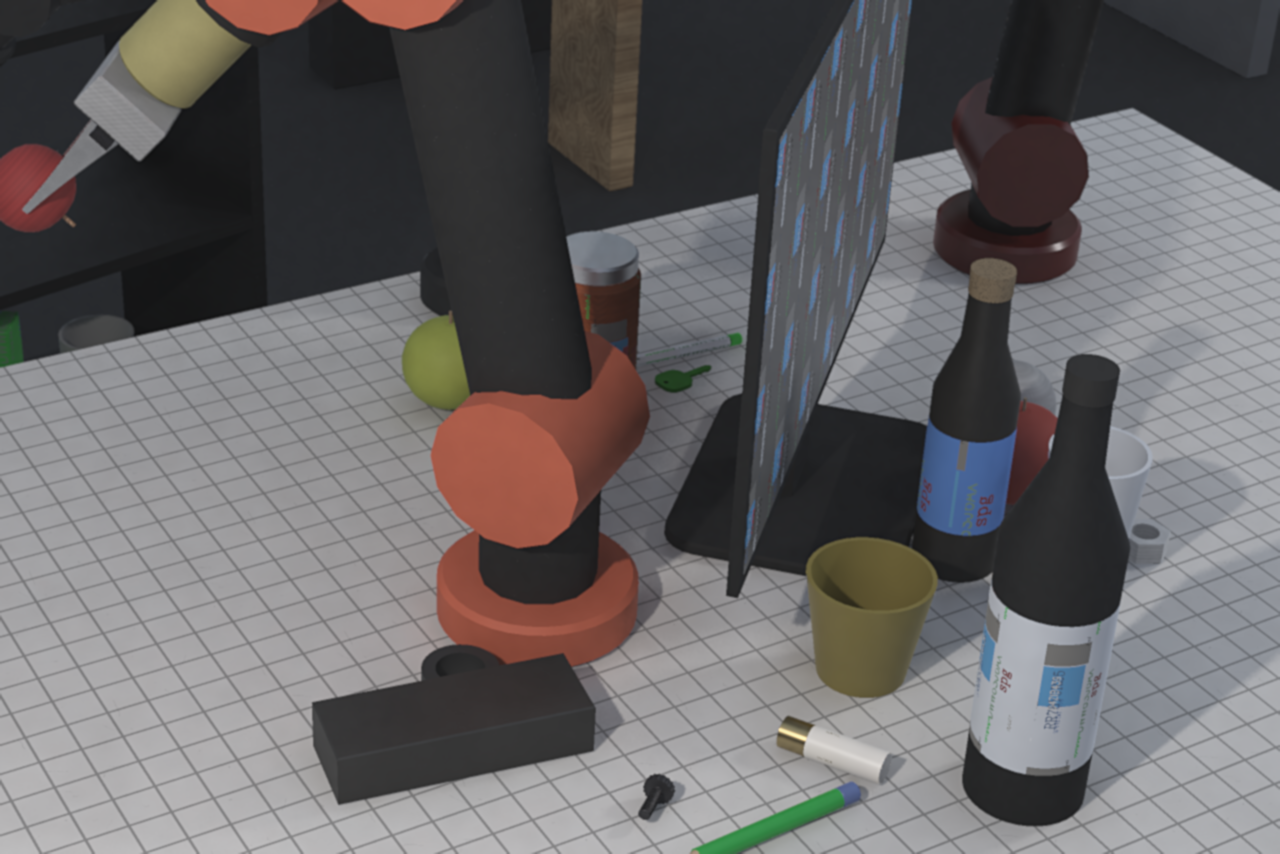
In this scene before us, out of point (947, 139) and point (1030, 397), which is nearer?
point (1030, 397)

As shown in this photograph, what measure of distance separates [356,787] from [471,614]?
6.43 inches

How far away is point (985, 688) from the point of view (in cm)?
145.5

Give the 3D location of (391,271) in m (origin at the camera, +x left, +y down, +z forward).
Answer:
(0.373, -0.233, 3.659)

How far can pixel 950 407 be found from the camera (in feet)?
5.351

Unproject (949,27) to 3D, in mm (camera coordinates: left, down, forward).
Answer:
(-583, -752, 4587)

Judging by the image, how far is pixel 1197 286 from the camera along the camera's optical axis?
82.36 inches

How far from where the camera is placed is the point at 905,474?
1795mm

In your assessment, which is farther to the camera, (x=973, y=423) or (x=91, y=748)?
(x=973, y=423)

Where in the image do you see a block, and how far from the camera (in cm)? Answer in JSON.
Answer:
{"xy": [452, 727], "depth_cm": 147.8}

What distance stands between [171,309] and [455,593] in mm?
1318

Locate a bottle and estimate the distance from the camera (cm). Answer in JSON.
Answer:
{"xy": [971, 435], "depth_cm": 163.4}

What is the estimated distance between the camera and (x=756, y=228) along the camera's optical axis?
1396 millimetres

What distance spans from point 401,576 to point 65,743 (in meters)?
0.271

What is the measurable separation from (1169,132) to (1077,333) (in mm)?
437

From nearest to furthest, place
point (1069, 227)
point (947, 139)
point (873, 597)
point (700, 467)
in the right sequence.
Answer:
point (873, 597)
point (700, 467)
point (1069, 227)
point (947, 139)

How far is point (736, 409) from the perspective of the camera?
1862 mm

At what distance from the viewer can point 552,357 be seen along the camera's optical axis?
1.508 meters

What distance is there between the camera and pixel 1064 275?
2098mm
